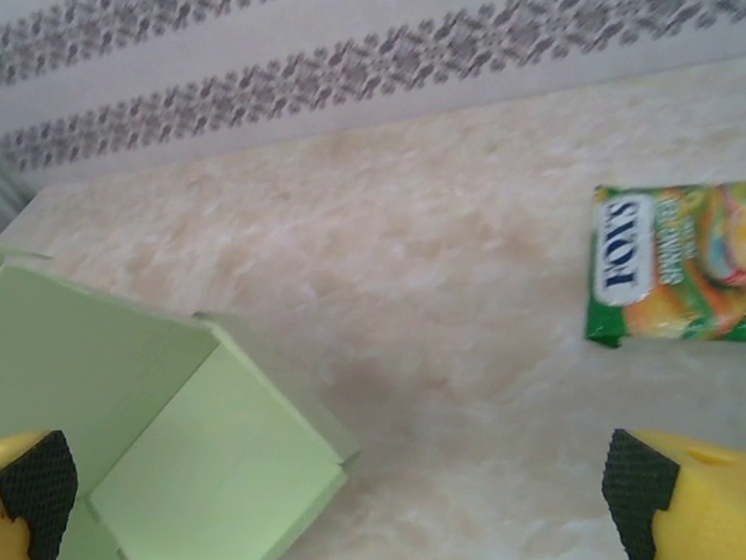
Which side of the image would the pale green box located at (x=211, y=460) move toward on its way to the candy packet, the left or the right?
Right.
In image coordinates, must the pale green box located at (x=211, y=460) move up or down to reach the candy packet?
Up.
